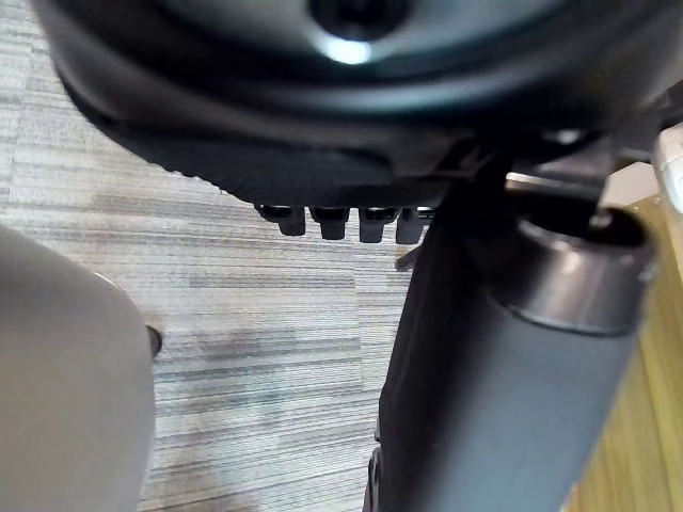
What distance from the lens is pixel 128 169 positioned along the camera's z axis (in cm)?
52.3

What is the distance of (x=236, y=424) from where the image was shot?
512 millimetres

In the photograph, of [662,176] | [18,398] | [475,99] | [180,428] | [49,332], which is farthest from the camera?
[180,428]

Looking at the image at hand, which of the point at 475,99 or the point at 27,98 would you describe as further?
the point at 27,98

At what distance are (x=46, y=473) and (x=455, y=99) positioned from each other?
0.699ft

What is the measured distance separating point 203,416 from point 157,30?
0.567 metres

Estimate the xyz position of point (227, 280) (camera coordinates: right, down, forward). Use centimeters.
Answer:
(-22.1, 1.3, 55.0)

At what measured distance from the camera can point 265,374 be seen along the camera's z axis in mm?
543

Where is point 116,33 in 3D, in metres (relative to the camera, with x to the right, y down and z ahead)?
(-0.029, -0.029, 0.037)

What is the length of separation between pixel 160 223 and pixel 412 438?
0.590m

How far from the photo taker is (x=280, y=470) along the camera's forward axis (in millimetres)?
523

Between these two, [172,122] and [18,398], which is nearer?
[172,122]

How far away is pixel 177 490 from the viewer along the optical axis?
18.35 inches

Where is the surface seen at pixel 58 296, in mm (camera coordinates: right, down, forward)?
(-159, 12, 169)

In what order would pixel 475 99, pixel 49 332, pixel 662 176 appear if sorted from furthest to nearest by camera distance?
1. pixel 662 176
2. pixel 49 332
3. pixel 475 99

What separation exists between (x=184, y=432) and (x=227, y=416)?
63 millimetres

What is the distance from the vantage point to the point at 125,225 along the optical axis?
0.507m

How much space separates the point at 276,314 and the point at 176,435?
0.232 m

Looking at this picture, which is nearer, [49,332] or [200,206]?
[49,332]

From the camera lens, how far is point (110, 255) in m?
0.492

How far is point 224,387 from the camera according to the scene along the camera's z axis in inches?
20.31

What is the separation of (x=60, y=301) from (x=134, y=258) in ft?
1.266

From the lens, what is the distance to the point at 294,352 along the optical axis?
0.568 metres
